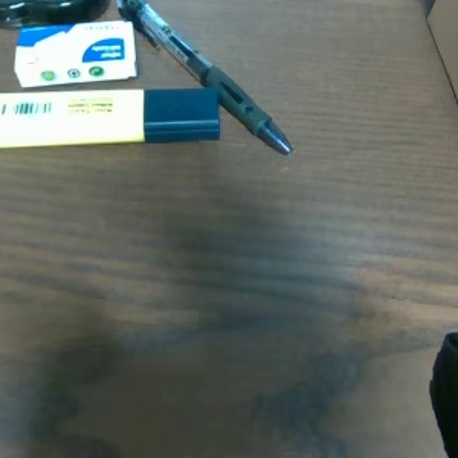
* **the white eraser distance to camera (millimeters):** 233
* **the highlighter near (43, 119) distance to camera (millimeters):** 215
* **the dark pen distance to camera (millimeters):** 259
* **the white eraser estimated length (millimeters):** 55
